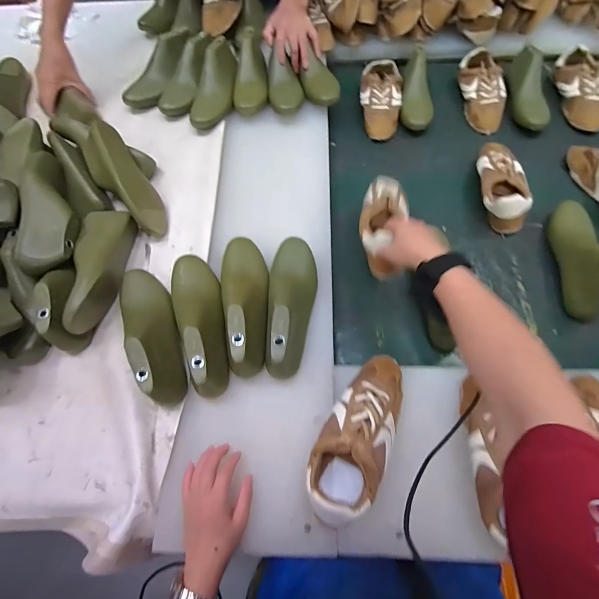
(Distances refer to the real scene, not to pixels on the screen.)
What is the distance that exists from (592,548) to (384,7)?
1087mm

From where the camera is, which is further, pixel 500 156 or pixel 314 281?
pixel 500 156

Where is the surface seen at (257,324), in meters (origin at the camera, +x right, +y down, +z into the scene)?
(-0.064, 0.038, 0.491)

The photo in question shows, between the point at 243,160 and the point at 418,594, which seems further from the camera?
the point at 243,160

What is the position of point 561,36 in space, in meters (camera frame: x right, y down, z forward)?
(0.707, -0.711, 0.880)

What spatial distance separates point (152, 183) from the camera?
667 mm

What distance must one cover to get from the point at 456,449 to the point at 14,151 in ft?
2.986

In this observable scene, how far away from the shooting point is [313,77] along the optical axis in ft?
2.519

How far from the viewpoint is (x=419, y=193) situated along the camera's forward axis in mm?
706

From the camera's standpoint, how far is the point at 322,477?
0.441 m

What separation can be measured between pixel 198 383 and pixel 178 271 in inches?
8.30

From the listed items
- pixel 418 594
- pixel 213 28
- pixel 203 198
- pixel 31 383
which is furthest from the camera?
pixel 213 28

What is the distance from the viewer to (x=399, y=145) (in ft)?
2.543

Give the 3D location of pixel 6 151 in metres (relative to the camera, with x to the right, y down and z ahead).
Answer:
(-0.560, -0.283, 0.621)

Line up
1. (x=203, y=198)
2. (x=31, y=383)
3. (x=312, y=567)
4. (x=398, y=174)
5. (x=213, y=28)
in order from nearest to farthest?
1. (x=312, y=567)
2. (x=31, y=383)
3. (x=203, y=198)
4. (x=398, y=174)
5. (x=213, y=28)

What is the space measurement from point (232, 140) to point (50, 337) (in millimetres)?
532

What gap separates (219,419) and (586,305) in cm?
63.0

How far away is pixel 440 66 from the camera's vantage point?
842 millimetres

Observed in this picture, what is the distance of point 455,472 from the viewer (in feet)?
1.390

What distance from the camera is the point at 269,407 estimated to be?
507 mm

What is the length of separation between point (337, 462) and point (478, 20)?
3.455ft

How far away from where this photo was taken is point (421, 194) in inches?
27.72

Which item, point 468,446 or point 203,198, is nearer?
point 468,446
